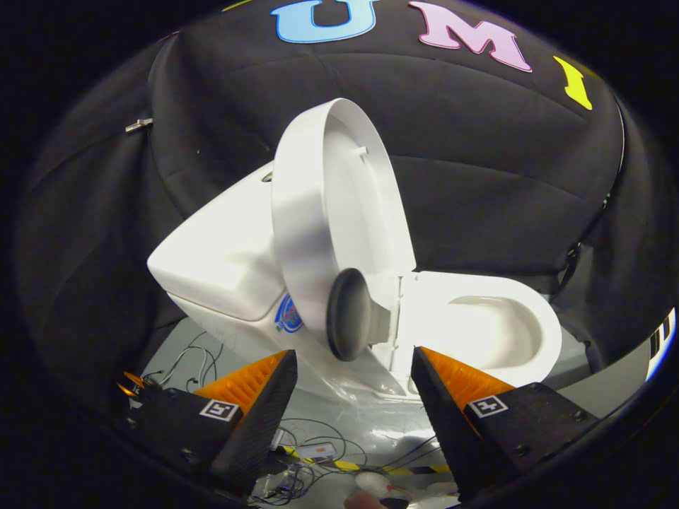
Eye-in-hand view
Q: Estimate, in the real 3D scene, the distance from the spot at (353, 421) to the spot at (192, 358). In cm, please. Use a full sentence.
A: A string stretched from the spot at (353, 421) to the spot at (192, 358) would measure 71.5 cm.
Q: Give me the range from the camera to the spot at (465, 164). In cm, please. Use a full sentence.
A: From the viewpoint of this photo, the spot at (465, 164) is 57.6 cm away.
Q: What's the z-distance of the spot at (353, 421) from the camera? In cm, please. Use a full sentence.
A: Measured from the camera, the spot at (353, 421) is 43.5 cm away.
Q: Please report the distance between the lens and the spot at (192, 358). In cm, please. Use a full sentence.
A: The distance from the camera to the spot at (192, 358) is 70.7 cm.
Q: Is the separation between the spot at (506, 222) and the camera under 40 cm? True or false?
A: False.
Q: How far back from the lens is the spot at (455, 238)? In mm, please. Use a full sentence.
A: The depth of the spot at (455, 238) is 786 mm.
